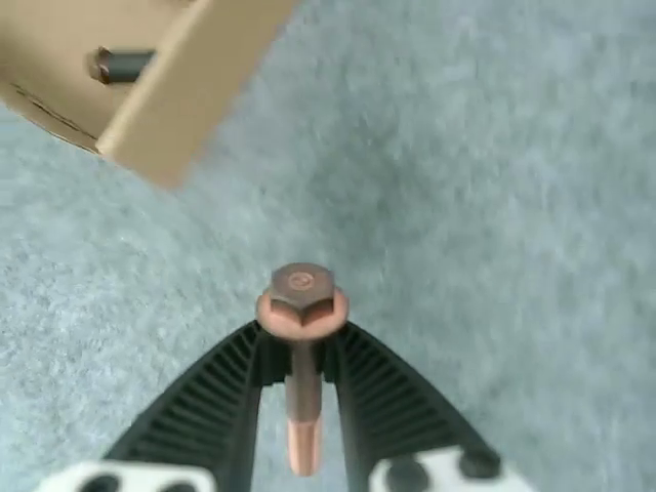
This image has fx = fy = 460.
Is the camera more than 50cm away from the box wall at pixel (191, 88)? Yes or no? No.
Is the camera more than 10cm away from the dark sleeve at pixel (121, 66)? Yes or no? Yes.
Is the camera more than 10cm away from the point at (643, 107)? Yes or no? Yes.
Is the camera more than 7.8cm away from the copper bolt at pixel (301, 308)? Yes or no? Yes.
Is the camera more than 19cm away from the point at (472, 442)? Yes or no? No.
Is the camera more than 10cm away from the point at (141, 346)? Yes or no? Yes.
